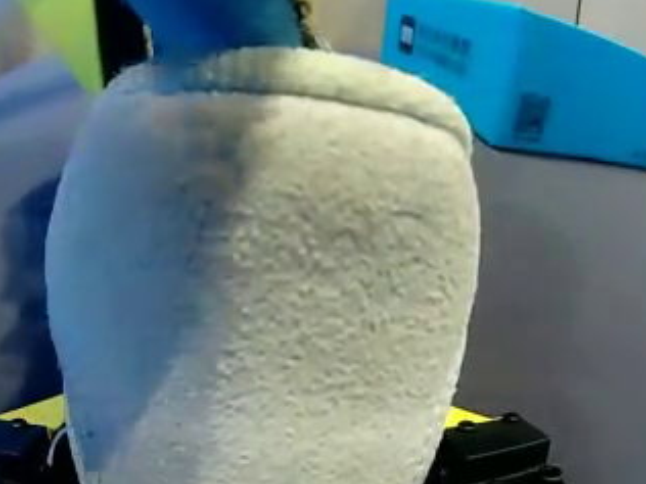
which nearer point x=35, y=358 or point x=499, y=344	Point x=35, y=358
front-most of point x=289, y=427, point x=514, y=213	Point x=289, y=427
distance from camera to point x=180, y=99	4.9 cm
